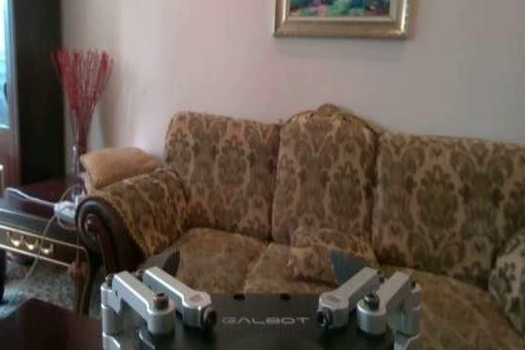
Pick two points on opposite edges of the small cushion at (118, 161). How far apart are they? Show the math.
Actual size: about 38.8 cm
Opposite edges: (87, 173), (146, 152)
Size in the image = sqrt((146 - 87)^2 + (173 - 152)^2) = 63 px
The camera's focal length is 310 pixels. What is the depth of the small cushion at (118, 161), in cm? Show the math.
Depth = focal length * actual size / size in the image = 310 * 38.8 / 63 = 190.9 cm
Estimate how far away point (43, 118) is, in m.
2.480
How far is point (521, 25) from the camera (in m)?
1.696
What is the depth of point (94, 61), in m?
2.468
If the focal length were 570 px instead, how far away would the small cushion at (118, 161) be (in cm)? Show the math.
Depth = focal length * actual size / size in the image = 570 * 38.8 / 63 = 351.0 cm
